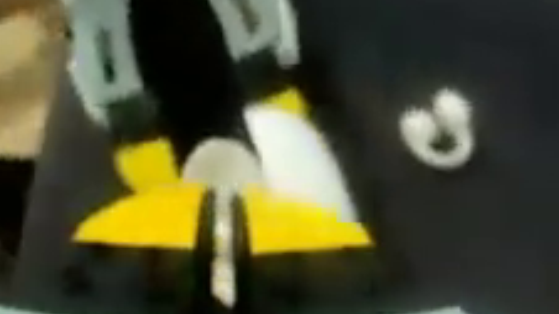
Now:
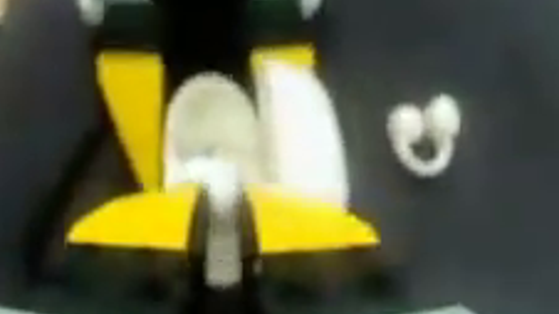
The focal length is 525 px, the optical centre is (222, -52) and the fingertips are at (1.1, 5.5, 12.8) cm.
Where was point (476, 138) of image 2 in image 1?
[497, 119]
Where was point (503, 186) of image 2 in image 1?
[536, 156]
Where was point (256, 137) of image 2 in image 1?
[259, 180]
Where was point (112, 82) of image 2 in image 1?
[130, 170]
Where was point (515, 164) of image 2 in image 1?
[547, 131]
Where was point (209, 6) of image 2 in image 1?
[200, 83]
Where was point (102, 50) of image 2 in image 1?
[118, 148]
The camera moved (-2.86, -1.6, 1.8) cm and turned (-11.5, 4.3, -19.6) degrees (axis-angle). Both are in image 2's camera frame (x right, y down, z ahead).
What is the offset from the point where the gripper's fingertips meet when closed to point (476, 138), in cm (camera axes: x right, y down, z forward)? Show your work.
Match in image 1: (497, 119)
Lens distortion: too large to triangulate
Depth by eye: about 19.0 cm
Right of the camera: about 10.6 cm
Down from the camera: about 7.9 cm
Offset = (right, down, depth) - fingertips = (10.6, 7.9, 19.0) - (1.1, 5.5, 12.8) = (9.5, 2.4, 6.2) cm
Between the fingers? no
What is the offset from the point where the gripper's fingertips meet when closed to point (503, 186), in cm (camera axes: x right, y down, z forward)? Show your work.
Match in image 1: (536, 156)
Lens distortion: too large to triangulate
Depth by eye: about 17.4 cm
Right of the camera: about 11.3 cm
Down from the camera: about 9.6 cm
Offset = (right, down, depth) - fingertips = (11.3, 9.6, 17.4) - (1.1, 5.5, 12.8) = (10.2, 4.1, 4.6) cm
Between the fingers? no
